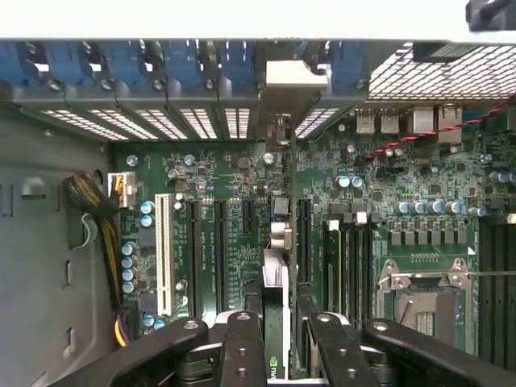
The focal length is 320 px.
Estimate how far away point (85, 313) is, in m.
0.195
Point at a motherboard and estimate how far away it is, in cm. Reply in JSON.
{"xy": [389, 215], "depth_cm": 24.3}
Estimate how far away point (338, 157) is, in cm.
24.1
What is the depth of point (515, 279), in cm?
24.8
